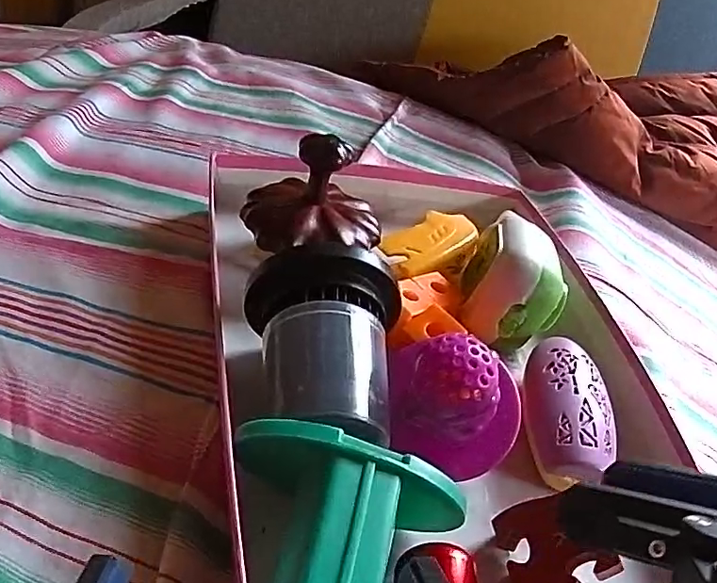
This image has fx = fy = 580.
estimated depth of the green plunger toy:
14.0 centimetres
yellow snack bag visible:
Nope
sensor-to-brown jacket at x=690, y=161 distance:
49.3 centimetres
